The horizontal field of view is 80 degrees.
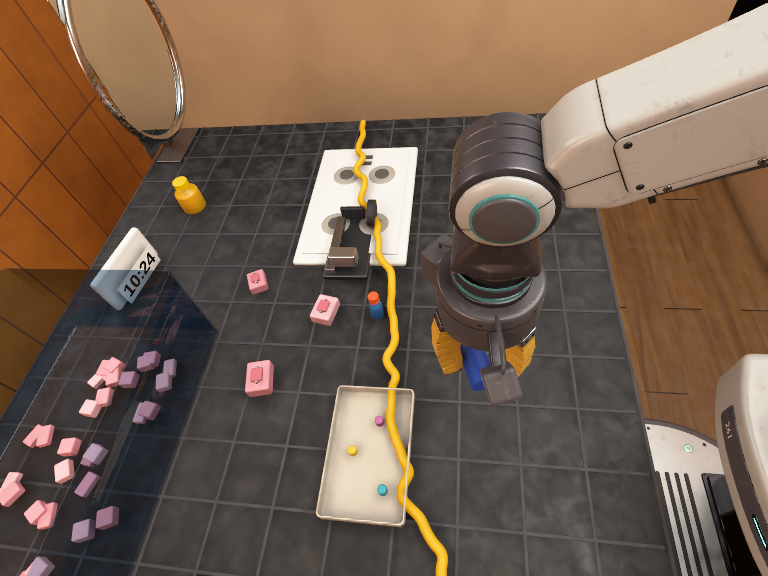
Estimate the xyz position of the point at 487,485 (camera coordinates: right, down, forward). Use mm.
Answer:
(166, 317, 736)

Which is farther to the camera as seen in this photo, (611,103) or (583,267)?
(583,267)

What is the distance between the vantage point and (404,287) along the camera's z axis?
98.3cm

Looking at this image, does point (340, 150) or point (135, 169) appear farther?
point (135, 169)

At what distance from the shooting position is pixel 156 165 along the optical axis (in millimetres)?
1349

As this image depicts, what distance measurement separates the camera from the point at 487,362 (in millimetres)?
464

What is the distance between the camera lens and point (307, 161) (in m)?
1.273

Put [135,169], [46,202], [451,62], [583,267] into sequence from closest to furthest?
[583,267]
[46,202]
[451,62]
[135,169]

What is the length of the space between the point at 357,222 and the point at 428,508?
2.065 feet

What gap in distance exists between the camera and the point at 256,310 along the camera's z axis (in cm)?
99.6

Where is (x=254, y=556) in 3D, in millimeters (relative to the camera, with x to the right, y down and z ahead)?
(-203, 420, 718)

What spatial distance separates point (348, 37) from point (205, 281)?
4.370 ft

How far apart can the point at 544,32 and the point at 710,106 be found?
188.5 centimetres

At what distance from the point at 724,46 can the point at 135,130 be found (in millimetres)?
1265

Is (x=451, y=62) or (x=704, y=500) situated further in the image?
(x=451, y=62)

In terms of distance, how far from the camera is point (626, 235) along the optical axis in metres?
1.910

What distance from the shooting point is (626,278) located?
1.789m

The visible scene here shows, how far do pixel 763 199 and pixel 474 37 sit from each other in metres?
1.280

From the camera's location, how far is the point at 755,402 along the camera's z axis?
1.788 feet

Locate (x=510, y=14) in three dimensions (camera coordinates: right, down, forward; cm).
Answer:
(48.2, -104.1, 174.6)

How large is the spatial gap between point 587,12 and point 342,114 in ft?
3.565

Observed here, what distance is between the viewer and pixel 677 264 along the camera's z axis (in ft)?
5.897

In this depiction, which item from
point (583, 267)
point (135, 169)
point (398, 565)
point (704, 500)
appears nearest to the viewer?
point (398, 565)
